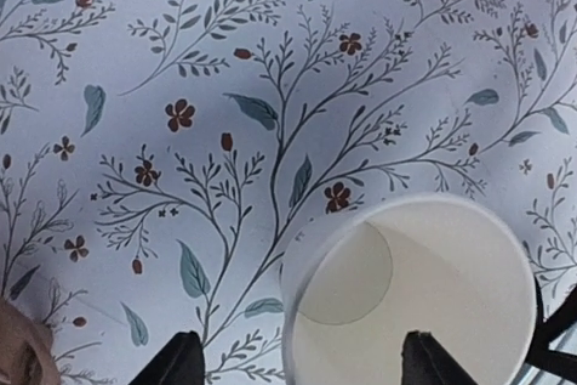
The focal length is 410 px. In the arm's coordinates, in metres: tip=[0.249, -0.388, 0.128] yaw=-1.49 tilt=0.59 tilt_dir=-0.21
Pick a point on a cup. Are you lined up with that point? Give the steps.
Cup: at (428, 309)
Spot straight below the gripper: (260, 268)
Error right in the image ≈ 0.073 m
Error up in the image ≈ -0.015 m
Image right, in the arm's axes = (cos(yaw), sin(yaw)) = (cos(-1.49), sin(-1.49)) = (0.081, -0.997)
Image up, in the arm's axes = (-sin(yaw), cos(yaw)) = (0.997, 0.081)
Move = error right · image right + error up · image up = 0.073 · (0.081, -0.997) + (-0.015) · (0.997, 0.081) = (-0.009, -0.074) m
New position = tip + move = (0.249, -0.388) + (-0.009, -0.074) = (0.240, -0.462) m
Distance to move = √((-0.009)² + (-0.074)²) = 0.075 m
Lined up (within 0.02 m)? 0.075 ≥ 0.02, so no
